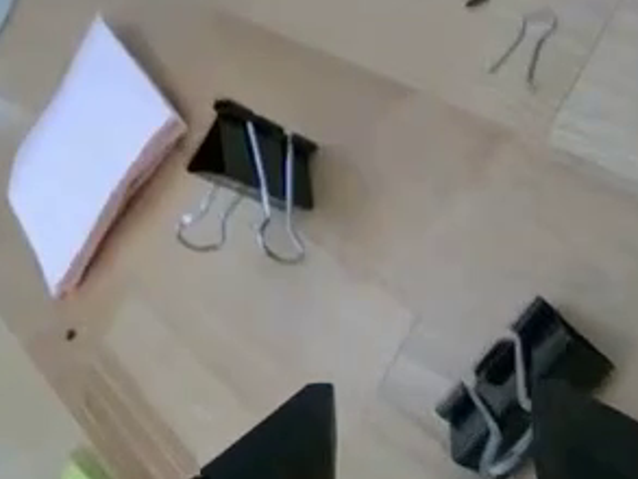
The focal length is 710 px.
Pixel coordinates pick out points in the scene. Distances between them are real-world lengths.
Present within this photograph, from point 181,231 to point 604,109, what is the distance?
0.410 ft

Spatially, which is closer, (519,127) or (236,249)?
(519,127)

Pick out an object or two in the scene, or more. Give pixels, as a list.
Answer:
- small black binder clip (517,388)
- loose wire handle (528,42)

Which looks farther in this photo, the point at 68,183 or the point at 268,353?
the point at 68,183

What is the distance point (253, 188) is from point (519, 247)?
0.220 ft

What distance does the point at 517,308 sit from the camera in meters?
0.139

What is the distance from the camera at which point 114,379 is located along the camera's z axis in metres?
0.218

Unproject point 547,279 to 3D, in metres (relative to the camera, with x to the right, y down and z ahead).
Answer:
(0.045, 0.008, 0.137)

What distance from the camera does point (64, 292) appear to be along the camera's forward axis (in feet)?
0.801

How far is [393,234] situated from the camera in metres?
0.164

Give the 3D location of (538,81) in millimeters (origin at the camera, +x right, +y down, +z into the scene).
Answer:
(47, -33, 149)

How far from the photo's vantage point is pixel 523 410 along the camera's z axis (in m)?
0.129

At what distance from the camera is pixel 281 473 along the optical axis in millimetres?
73

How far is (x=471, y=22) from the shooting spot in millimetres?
164

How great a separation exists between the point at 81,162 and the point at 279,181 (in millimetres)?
97

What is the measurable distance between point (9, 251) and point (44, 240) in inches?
1.50

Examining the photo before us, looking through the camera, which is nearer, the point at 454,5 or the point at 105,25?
the point at 454,5

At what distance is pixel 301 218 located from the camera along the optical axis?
0.183m
